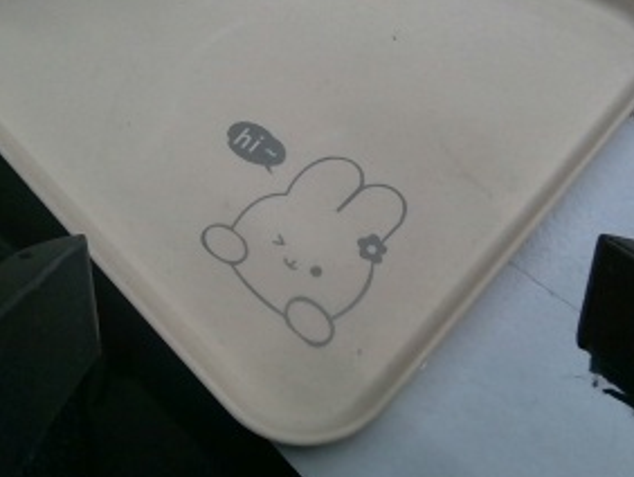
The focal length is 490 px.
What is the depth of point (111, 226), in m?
0.21
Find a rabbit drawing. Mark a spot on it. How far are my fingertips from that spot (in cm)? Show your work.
Where the fingertips would meet: at (330, 250), depth ≈ 11.2 cm
Rabbit drawing: at (304, 250), depth ≈ 19.5 cm
Forward = object depth - fingertip depth = 19.5 - 11.2 = 8.3 cm
Right of the fingertips ≈ -0.4 cm
Down from the fingertips ≈ 0.5 cm
Distance = √(forward² + right² + down²) = √(8.3² + (-0.4)² + 0.5²) = 8.3 cm
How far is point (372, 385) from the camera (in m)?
0.17
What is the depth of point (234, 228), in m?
0.20
